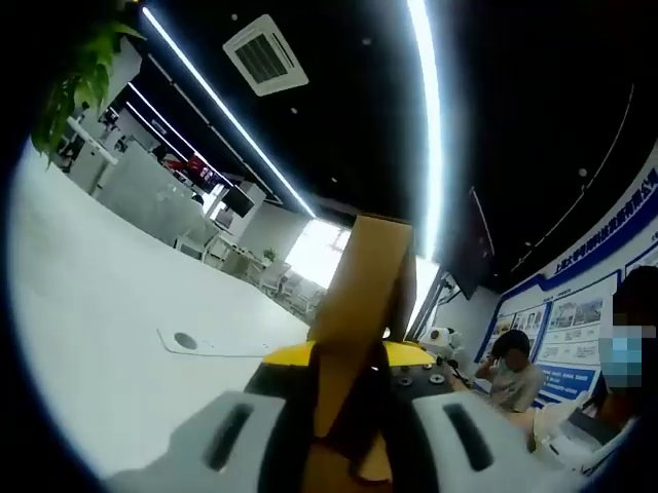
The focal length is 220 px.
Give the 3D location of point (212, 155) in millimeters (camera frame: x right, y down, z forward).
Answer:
(-3274, -2333, 4263)

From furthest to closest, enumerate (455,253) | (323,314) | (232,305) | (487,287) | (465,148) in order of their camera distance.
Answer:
(487,287)
(465,148)
(455,253)
(232,305)
(323,314)

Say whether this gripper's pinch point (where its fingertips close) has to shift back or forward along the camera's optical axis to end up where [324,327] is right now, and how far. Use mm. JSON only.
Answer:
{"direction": "back", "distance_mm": 20}

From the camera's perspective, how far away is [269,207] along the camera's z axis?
5.45m

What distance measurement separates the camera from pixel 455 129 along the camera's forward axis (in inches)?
70.44

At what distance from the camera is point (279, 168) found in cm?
393.2

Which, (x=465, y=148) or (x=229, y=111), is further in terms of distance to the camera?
(x=229, y=111)

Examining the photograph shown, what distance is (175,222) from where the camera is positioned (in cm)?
73.9

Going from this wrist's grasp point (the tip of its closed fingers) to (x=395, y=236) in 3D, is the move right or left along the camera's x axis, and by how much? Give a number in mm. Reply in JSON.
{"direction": "right", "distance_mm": 30}

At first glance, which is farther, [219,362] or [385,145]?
[385,145]

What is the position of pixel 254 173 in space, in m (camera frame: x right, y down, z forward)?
(-2.116, -1.803, 4.553)

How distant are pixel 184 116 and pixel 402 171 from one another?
4770mm

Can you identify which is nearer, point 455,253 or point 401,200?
point 455,253

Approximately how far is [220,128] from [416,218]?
425.9 centimetres

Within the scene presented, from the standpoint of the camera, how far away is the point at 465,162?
2.11 m

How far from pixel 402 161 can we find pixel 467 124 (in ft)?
3.50

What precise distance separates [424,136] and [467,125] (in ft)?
1.73

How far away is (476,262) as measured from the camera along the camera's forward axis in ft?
3.28

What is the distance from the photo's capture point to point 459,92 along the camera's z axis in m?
1.40

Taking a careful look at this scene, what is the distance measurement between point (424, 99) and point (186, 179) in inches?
122.89

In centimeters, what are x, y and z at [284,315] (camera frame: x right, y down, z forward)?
(-23.2, 25.3, 78.3)

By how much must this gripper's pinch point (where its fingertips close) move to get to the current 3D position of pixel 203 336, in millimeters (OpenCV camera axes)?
(-215, 83, 137)

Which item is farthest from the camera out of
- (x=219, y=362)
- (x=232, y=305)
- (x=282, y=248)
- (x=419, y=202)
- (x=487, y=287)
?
(x=282, y=248)

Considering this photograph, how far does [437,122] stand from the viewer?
1597 mm

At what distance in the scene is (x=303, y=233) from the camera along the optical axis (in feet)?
17.50

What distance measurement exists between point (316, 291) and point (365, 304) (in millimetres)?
4586

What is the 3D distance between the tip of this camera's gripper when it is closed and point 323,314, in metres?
0.03
